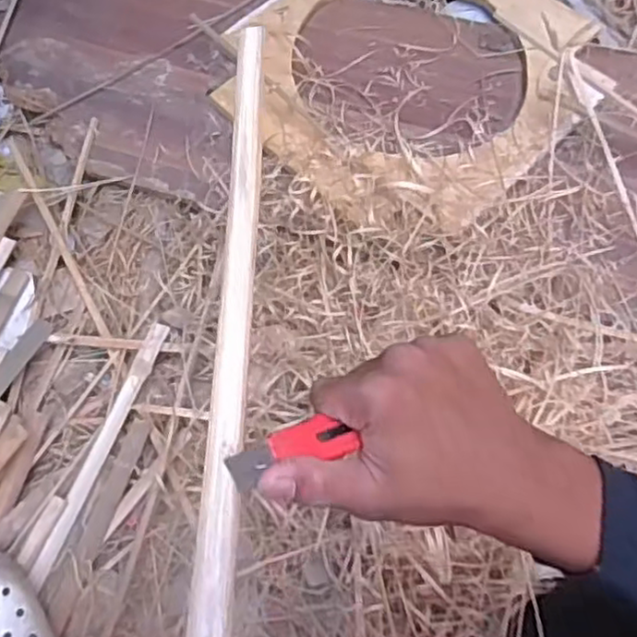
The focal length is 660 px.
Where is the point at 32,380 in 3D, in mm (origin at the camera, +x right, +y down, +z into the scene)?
(-349, 75, 781)

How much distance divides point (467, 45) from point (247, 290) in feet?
2.550

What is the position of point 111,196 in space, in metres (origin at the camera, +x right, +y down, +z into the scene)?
(-0.292, -0.171, 0.882)

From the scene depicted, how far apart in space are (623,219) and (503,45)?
30.5 centimetres

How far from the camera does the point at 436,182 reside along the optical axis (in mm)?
842

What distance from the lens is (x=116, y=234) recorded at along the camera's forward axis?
2.816 ft

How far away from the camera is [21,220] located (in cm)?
84.4

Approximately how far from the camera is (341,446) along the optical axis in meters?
0.335

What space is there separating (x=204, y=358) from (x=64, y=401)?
183 mm

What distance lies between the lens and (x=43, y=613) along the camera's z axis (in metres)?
0.669

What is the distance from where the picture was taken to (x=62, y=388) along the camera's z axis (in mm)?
789

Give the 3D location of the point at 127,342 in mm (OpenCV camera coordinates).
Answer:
(-235, 28, 795)

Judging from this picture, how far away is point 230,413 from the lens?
0.323 metres

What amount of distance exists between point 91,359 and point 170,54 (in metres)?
0.468

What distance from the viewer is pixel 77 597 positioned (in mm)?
709

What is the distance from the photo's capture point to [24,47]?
89.5 cm
